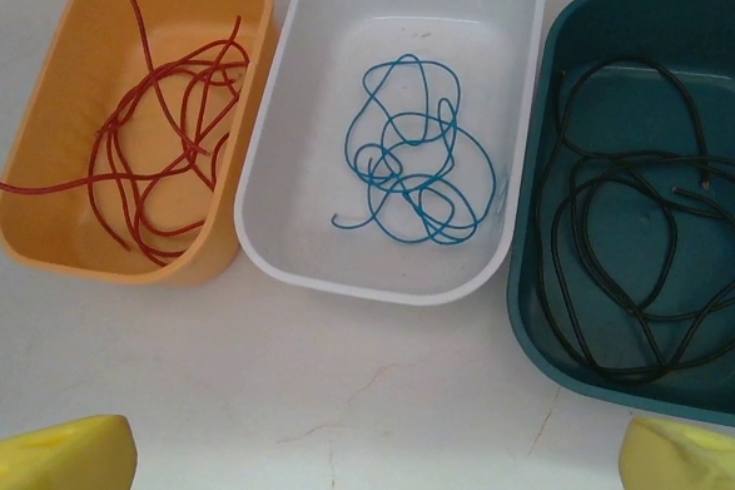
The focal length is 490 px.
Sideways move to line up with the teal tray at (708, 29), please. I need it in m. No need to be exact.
Right: 0.20 meters
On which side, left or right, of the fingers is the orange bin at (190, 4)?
Left
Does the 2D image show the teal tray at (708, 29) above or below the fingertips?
Above
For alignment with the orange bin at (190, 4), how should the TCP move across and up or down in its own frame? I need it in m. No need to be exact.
Left: 0.15 meters / up: 0.08 meters
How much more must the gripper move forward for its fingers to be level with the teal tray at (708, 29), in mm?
Around 268 millimeters
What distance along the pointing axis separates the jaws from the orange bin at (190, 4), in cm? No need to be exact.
Around 38 centimeters
